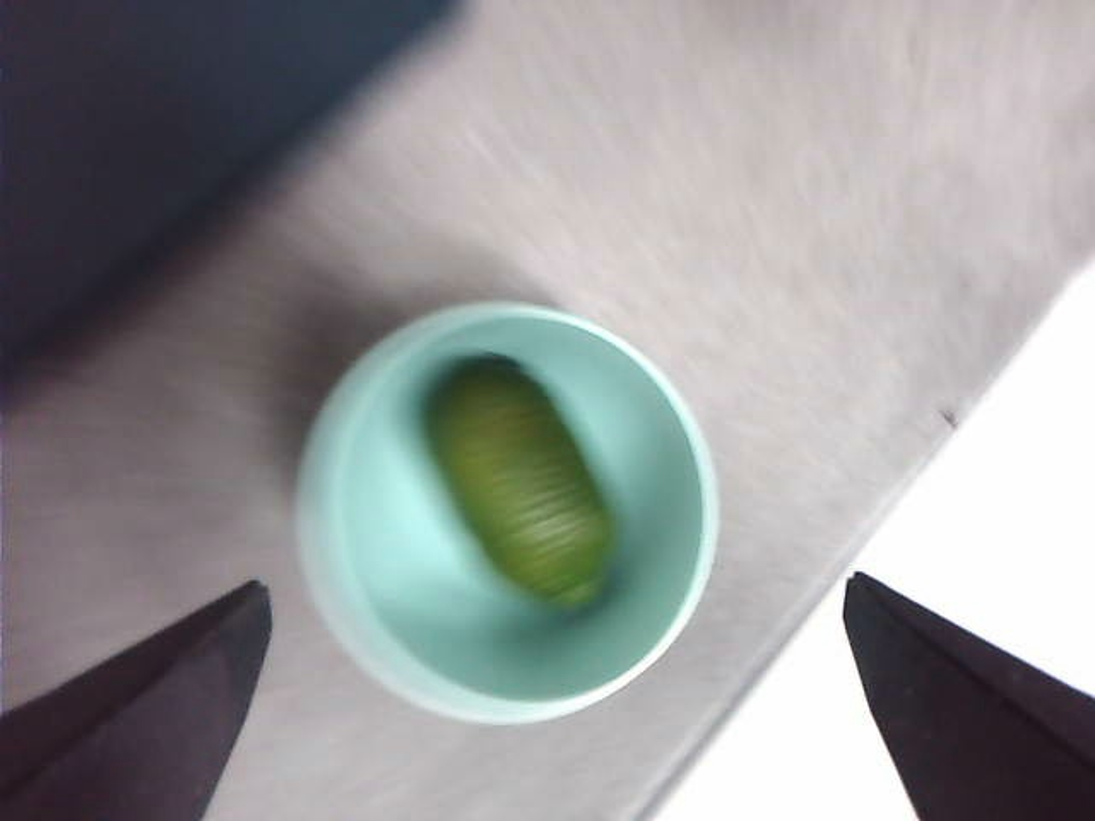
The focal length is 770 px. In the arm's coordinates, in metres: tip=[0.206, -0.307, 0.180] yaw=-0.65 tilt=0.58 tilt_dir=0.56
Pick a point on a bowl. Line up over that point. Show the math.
Bowl: at (676, 496)
Where the gripper would land: (466, 574)
Offset right in the image ≈ 0.065 m
Offset up in the image ≈ 0.025 m
Image right, in the arm's axes = (cos(yaw), sin(yaw)) = (cos(-0.65), sin(-0.65)) = (0.796, -0.605)
Image up, in the arm's axes = (-sin(yaw), cos(yaw)) = (0.605, 0.796)
Move = offset right * image right + offset up * image up = 0.065 * (0.796, -0.605) + 0.025 * (0.605, 0.796) = (0.067, -0.019) m
Goal = tip + move = (0.206, -0.307) + (0.067, -0.019) = (0.273, -0.326) m
Distance to move = sqrt(0.067^2 + (-0.019)^2) = 0.070 m
Lined up already (within 0.02 m)? 0.070 >= 0.02, so no
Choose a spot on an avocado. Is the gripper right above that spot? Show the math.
Avocado: at (519, 483)
Where the gripper would land: (466, 574)
Offset right in the image ≈ 0.012 m
Offset up in the image ≈ 0.029 m
Image right, in the arm's axes = (cos(yaw), sin(yaw)) = (cos(-0.65), sin(-0.65)) = (0.796, -0.605)
Image up, in the arm's axes = (-sin(yaw), cos(yaw)) = (0.605, 0.796)
Move = offset right * image right + offset up * image up = 0.012 * (0.796, -0.605) + 0.029 * (0.605, 0.796) = (0.027, 0.016) m
Goal = tip + move = (0.206, -0.307) + (0.027, 0.016) = (0.233, -0.291) m
Distance to move = sqrt(0.027^2 + 0.016^2) = 0.031 m
Lined up (within 0.02 m)? 0.031 >= 0.02, so no
